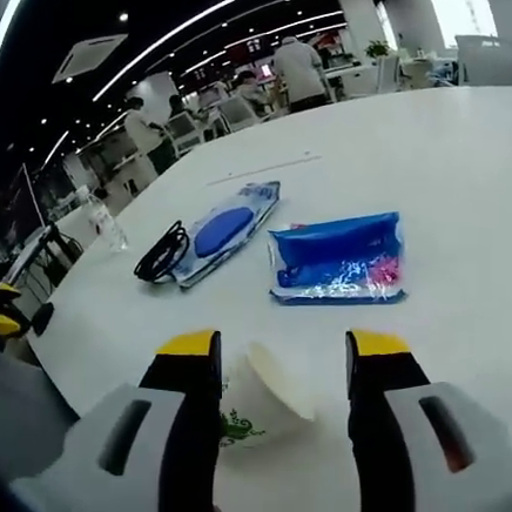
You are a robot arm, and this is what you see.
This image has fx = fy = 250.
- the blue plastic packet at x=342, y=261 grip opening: 7.6 cm
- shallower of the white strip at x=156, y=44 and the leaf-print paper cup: the leaf-print paper cup
